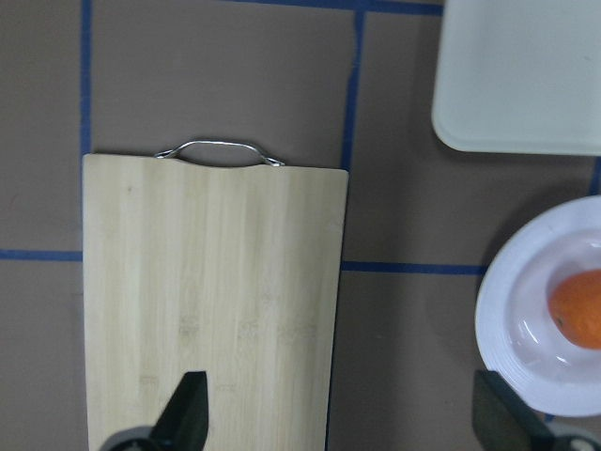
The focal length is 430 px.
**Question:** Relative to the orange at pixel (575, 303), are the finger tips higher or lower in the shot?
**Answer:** lower

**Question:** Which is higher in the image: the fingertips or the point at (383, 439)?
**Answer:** the fingertips

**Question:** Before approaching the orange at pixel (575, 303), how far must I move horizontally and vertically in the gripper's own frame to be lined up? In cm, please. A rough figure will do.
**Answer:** right by 24; down by 4

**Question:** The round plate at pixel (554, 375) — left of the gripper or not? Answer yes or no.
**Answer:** no

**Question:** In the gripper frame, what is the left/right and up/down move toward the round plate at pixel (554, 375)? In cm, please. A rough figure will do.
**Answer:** right by 25; down by 13

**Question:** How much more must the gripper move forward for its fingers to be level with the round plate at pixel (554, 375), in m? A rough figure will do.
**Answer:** 0.28

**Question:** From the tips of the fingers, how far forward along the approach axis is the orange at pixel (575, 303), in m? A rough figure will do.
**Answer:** 0.24

